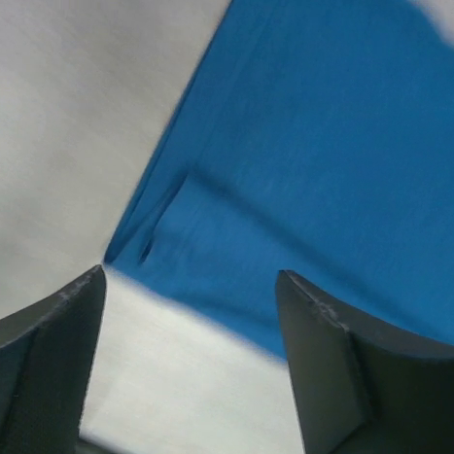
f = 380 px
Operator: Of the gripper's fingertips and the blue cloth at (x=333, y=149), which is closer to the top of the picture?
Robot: The blue cloth at (x=333, y=149) is nearer the top of the picture than the gripper's fingertips.
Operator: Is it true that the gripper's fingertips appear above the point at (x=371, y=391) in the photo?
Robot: Yes.
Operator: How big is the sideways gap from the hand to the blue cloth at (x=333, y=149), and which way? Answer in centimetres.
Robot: Maybe 9.9 centimetres right.
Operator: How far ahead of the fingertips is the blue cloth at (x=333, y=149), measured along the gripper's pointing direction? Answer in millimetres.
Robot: The blue cloth at (x=333, y=149) is 136 millimetres ahead.
